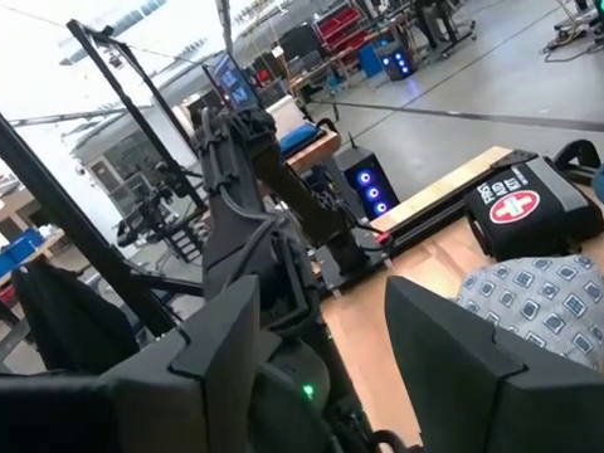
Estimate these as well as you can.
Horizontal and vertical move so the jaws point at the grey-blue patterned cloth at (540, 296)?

Right by 238 mm, then down by 153 mm

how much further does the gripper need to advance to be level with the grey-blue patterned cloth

257 mm

